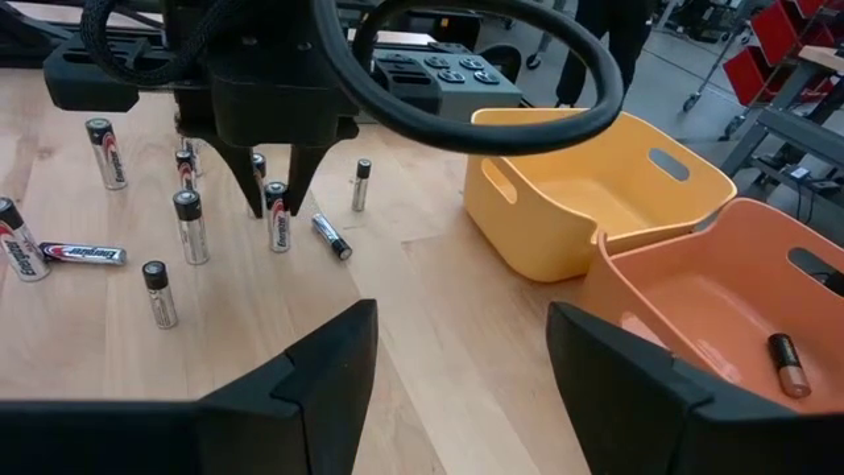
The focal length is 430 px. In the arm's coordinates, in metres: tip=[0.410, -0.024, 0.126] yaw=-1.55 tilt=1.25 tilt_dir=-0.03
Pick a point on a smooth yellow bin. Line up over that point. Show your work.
Smooth yellow bin: at (541, 198)
Going straight down, the gripper lands: below the picture
Offset right in the picture ≈ 0.072 m
Offset up in the picture ≈ 0.152 m
Picture right, in the arm's axes = (cos(yaw), sin(yaw)) = (cos(-1.55), sin(-1.55)) = (0.021, -1.000)
Picture up, in the arm's axes = (-sin(yaw), cos(yaw)) = (1.000, 0.021)
Move = offset right * picture right + offset up * picture up = 0.072 * (0.021, -1.000) + 0.152 * (1.000, 0.021) = (0.154, -0.069) m
New position = tip + move = (0.410, -0.024) + (0.154, -0.069) = (0.564, -0.093) m
Distance to move = sqrt(0.154^2 + (-0.069)^2) = 0.169 m
Already lined up (within 0.02 m)? 0.169 >= 0.02, so no
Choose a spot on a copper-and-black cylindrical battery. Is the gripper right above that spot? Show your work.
Copper-and-black cylindrical battery: at (781, 345)
Going straight down, the gripper lands: below the picture
Offset right in the picture ≈ 0.267 m
Offset up in the picture ≈ 0.115 m
Picture right, in the arm's axes = (cos(yaw), sin(yaw)) = (cos(-1.55), sin(-1.55)) = (0.021, -1.000)
Picture up, in the arm's axes = (-sin(yaw), cos(yaw)) = (1.000, 0.021)
Move = offset right * picture right + offset up * picture up = 0.267 * (0.021, -1.000) + 0.115 * (1.000, 0.021) = (0.121, -0.265) m
New position = tip + move = (0.410, -0.024) + (0.121, -0.265) = (0.531, -0.289) m
Distance to move = sqrt(0.121^2 + (-0.265)^2) = 0.291 m
Lined up (within 0.02 m)? 0.291 >= 0.02, so no
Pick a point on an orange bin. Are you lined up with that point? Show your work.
Orange bin: at (704, 290)
Going straight down, the gripper lands: below the picture
Offset right in the picture ≈ 0.244 m
Offset up in the picture ≈ 0.172 m
Picture right, in the arm's axes = (cos(yaw), sin(yaw)) = (cos(-1.55), sin(-1.55)) = (0.021, -1.000)
Picture up, in the arm's axes = (-sin(yaw), cos(yaw)) = (1.000, 0.021)
Move = offset right * picture right + offset up * picture up = 0.244 * (0.021, -1.000) + 0.172 * (1.000, 0.021) = (0.177, -0.240) m
New position = tip + move = (0.410, -0.024) + (0.177, -0.240) = (0.587, -0.264) m
Distance to move = sqrt(0.177^2 + (-0.240)^2) = 0.298 m
Lined up (within 0.02 m)? 0.298 >= 0.02, so no
